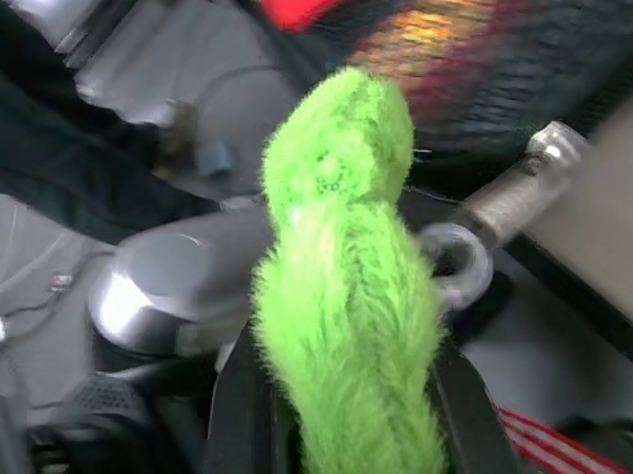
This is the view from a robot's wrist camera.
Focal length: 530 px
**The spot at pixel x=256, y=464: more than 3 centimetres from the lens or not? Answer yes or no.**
Yes.

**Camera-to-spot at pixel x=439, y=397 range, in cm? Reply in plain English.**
The camera sees the spot at pixel x=439, y=397 at a depth of 7.1 centimetres.

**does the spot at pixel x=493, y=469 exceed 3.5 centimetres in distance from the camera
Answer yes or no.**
Yes.

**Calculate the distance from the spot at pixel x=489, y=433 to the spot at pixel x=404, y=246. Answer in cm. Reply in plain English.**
Between the spot at pixel x=489, y=433 and the spot at pixel x=404, y=246, the distance is 2.6 centimetres.

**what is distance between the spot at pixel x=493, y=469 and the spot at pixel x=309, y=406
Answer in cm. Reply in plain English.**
Going straight from the spot at pixel x=493, y=469 to the spot at pixel x=309, y=406 covers 2.3 centimetres.

